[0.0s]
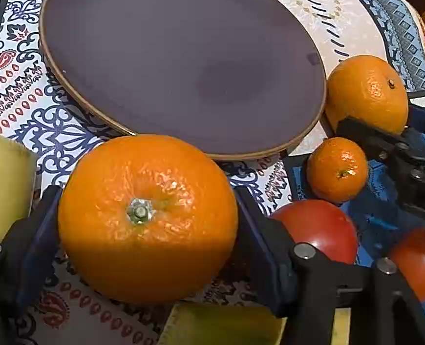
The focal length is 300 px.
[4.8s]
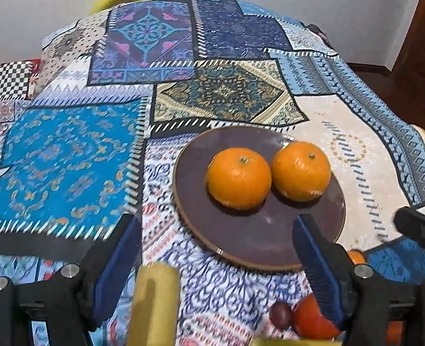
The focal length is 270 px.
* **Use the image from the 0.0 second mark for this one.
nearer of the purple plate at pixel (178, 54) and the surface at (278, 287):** The surface at (278, 287)
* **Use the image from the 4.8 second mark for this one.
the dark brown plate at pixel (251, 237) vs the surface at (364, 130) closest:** The dark brown plate at pixel (251, 237)
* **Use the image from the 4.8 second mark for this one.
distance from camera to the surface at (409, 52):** 61.3 inches
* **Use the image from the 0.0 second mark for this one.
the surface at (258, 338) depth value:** 3.6 inches
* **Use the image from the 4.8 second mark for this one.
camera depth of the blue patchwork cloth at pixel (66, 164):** 11.3 inches
